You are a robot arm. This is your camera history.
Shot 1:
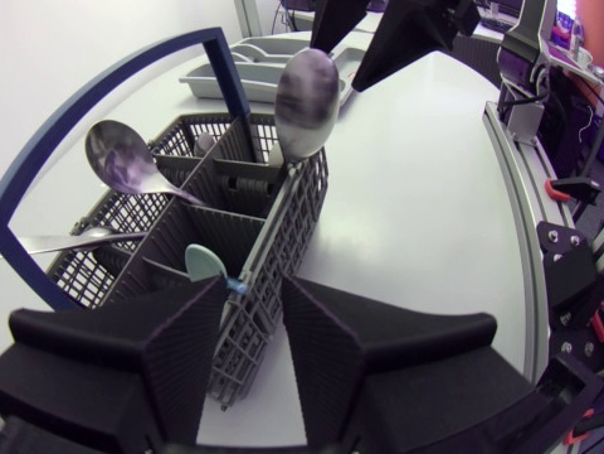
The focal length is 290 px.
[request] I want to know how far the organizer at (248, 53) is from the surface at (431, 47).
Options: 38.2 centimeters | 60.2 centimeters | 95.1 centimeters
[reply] 60.2 centimeters
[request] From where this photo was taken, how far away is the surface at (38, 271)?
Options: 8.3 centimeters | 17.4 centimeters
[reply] 8.3 centimeters
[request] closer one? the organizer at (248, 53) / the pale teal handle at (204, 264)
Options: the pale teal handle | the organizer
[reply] the pale teal handle
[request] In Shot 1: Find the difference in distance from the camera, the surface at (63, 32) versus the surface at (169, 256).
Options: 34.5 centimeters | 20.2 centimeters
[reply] 20.2 centimeters
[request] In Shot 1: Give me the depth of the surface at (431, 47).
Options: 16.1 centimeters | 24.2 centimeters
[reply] 16.1 centimeters
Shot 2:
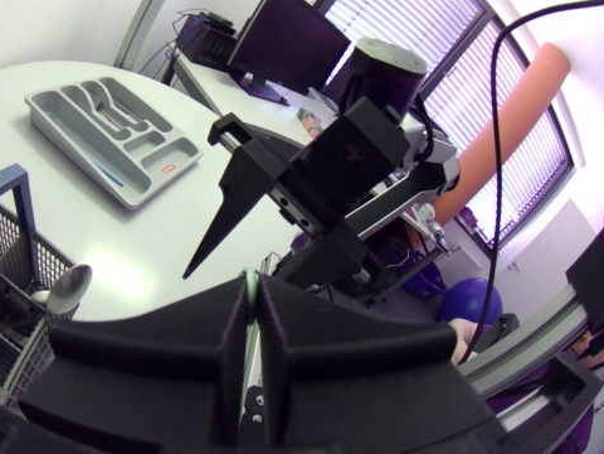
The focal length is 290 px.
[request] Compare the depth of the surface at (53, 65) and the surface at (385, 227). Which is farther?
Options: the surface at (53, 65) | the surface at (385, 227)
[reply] the surface at (385, 227)
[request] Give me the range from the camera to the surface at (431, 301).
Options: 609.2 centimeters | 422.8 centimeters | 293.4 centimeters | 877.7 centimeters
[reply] 293.4 centimeters
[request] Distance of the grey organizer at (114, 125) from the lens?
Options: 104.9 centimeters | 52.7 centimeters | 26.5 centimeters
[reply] 52.7 centimeters
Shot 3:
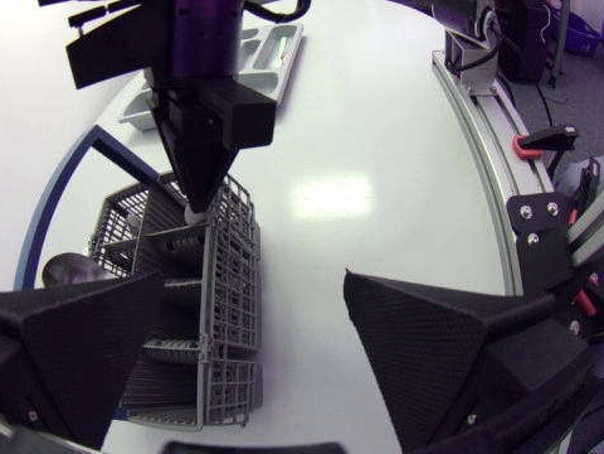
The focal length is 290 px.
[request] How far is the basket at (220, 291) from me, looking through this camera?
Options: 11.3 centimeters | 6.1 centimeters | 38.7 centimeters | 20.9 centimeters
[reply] 20.9 centimeters
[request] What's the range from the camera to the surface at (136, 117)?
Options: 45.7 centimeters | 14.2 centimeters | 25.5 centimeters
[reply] 45.7 centimeters
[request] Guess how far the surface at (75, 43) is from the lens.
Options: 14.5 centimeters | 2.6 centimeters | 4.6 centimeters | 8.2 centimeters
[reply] 8.2 centimeters
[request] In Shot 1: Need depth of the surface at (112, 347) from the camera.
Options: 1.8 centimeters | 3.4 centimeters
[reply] 3.4 centimeters
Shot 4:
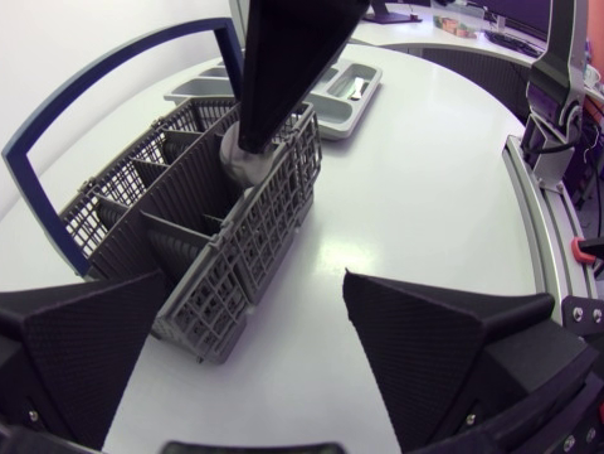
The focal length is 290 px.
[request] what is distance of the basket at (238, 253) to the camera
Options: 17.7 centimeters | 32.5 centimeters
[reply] 17.7 centimeters
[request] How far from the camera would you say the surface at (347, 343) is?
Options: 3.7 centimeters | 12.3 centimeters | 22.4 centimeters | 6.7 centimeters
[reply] 22.4 centimeters
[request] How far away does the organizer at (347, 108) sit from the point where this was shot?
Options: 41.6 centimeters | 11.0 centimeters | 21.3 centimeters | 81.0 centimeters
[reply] 41.6 centimeters
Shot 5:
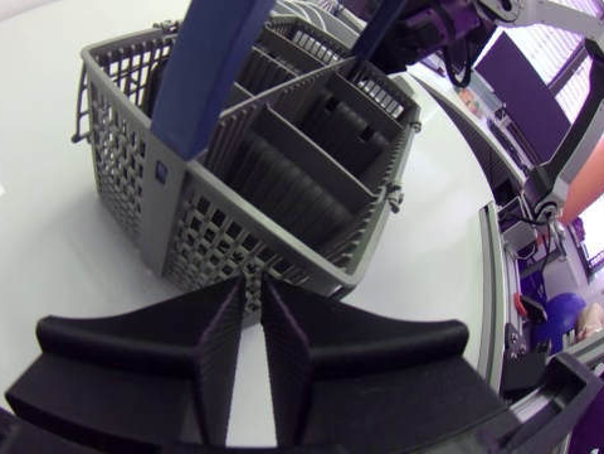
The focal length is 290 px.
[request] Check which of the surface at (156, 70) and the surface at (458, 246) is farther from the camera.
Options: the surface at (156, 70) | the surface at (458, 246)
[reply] the surface at (458, 246)
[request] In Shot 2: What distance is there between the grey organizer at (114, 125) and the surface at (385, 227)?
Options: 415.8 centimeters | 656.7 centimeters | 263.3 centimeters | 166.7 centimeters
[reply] 166.7 centimeters
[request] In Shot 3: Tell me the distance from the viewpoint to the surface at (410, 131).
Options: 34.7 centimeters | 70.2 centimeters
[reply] 34.7 centimeters
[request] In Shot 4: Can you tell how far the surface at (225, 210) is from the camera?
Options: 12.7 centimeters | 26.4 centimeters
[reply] 26.4 centimeters
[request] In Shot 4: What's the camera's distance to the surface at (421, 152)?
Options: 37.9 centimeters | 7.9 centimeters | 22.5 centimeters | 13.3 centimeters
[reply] 37.9 centimeters
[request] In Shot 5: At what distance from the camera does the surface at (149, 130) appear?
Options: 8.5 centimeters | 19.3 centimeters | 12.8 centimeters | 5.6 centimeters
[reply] 8.5 centimeters
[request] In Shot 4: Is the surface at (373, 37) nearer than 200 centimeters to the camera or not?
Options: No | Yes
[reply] Yes
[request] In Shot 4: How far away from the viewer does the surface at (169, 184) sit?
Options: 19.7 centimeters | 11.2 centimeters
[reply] 19.7 centimeters
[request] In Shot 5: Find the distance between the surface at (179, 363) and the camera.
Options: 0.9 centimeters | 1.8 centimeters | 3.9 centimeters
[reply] 3.9 centimeters
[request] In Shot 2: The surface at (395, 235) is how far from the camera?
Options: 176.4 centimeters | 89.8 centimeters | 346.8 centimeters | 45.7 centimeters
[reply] 176.4 centimeters
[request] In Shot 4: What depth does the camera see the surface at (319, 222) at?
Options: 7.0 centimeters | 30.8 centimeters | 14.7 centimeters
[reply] 30.8 centimeters
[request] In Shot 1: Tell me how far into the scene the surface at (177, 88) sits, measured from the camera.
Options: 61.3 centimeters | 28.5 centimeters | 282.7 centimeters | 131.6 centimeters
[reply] 61.3 centimeters
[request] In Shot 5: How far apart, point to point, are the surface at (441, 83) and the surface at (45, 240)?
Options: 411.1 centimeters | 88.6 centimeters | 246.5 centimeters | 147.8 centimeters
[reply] 147.8 centimeters
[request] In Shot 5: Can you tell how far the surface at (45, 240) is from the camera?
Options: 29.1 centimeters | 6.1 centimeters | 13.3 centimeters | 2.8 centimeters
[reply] 13.3 centimeters
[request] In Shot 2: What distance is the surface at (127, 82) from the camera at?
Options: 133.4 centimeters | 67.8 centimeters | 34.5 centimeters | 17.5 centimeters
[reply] 67.8 centimeters
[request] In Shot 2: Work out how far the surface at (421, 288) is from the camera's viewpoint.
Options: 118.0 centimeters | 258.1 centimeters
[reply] 258.1 centimeters
